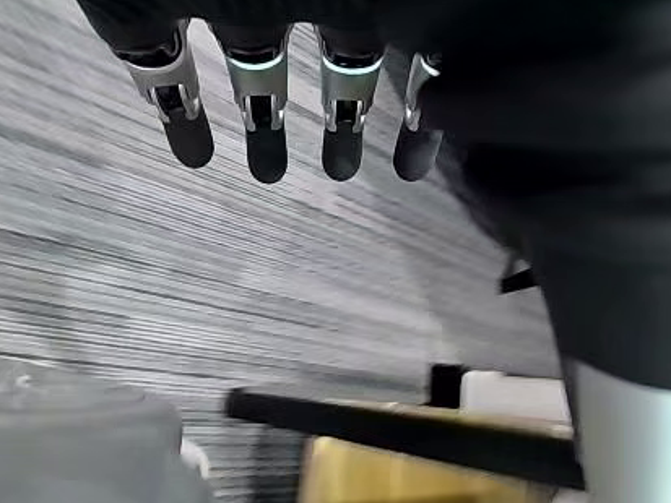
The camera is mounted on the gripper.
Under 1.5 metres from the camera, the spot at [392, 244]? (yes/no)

yes

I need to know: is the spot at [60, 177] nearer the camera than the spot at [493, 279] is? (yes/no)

yes

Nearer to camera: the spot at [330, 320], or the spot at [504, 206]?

The spot at [504, 206] is nearer the lens.

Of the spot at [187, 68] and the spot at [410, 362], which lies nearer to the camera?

The spot at [187, 68] is nearer the lens.

